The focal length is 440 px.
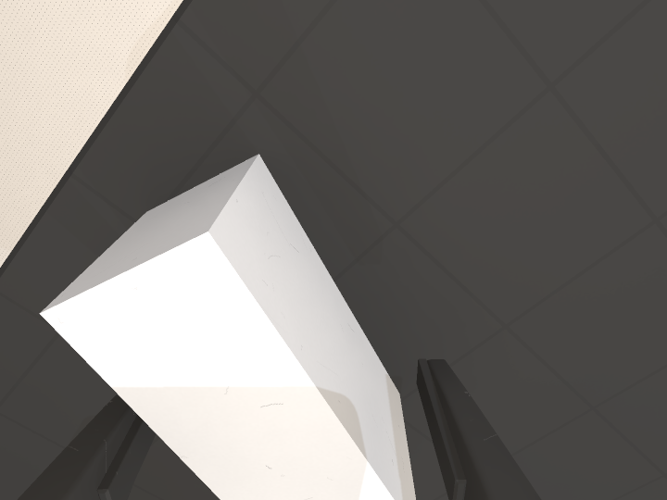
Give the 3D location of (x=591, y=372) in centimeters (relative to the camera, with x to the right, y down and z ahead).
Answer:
(8.2, 3.9, 13.9)

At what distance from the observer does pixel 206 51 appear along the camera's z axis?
99 mm

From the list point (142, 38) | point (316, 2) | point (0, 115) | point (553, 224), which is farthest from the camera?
point (0, 115)

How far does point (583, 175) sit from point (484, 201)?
25mm

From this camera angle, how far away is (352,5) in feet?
0.31

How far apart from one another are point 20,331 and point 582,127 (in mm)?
169

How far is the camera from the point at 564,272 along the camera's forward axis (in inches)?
4.84

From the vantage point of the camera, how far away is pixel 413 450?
157mm

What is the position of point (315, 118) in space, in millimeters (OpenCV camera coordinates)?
(-4, -31, 105)

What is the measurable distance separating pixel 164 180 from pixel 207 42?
1.40 inches

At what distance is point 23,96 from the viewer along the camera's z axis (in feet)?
3.17

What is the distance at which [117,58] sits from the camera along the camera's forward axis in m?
0.93

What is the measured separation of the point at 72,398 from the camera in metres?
0.15

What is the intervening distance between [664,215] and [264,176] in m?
0.10

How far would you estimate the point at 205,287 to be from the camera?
0.07 metres

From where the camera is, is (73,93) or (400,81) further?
(73,93)

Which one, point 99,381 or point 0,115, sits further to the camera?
point 0,115
